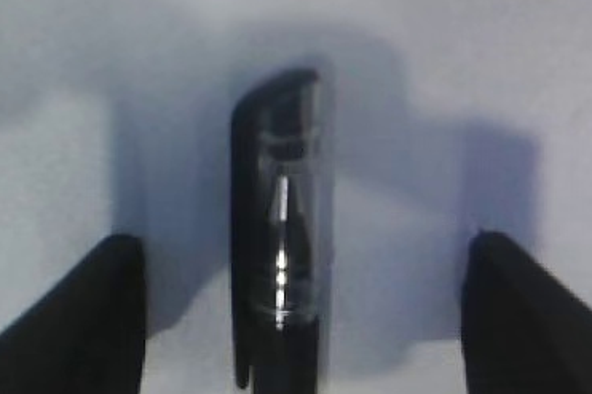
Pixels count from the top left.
[request] In gripper terms, how much left/right and up/down until the tool tip points at the pen near (276,125)?
[reply] left 0.004 metres, then up 0.030 metres
